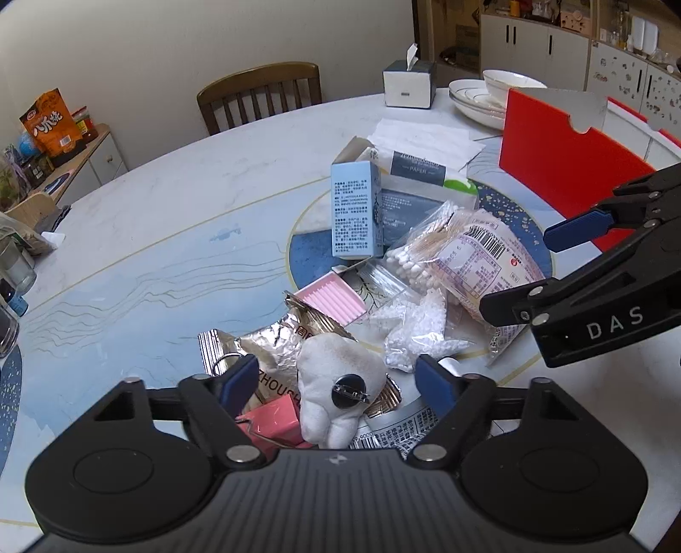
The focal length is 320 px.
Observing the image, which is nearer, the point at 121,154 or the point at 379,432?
the point at 379,432

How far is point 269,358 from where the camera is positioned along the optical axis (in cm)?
17.2

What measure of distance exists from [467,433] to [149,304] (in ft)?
0.95

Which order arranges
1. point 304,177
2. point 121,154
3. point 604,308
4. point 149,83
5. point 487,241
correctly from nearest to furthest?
point 604,308 → point 487,241 → point 304,177 → point 149,83 → point 121,154

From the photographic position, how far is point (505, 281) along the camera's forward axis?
17.0 centimetres

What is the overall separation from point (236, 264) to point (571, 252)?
1.050 feet

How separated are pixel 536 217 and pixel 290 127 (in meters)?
0.41

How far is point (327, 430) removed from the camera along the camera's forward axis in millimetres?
142

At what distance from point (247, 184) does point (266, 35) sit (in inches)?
36.79

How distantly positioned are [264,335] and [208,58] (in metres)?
1.16

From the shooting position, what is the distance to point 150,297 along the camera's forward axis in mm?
270

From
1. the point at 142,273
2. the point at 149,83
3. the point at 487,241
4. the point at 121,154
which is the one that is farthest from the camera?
the point at 121,154

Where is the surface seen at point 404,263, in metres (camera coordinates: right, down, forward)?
(0.049, -0.015, 0.226)

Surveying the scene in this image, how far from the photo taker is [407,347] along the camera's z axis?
18.4cm

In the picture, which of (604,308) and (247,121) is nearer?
(604,308)

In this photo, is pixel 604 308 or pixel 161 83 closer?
pixel 604 308

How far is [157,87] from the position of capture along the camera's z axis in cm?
85.2

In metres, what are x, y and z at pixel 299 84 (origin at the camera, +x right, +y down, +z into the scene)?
(-0.140, -0.740, 1.011)

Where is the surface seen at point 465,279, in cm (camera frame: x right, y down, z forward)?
(7.4, -0.3, 17.4)

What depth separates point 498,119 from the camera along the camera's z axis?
389 millimetres

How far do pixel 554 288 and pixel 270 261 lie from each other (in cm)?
22.9

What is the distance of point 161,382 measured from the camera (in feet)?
0.69

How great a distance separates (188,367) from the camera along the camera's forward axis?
0.22m
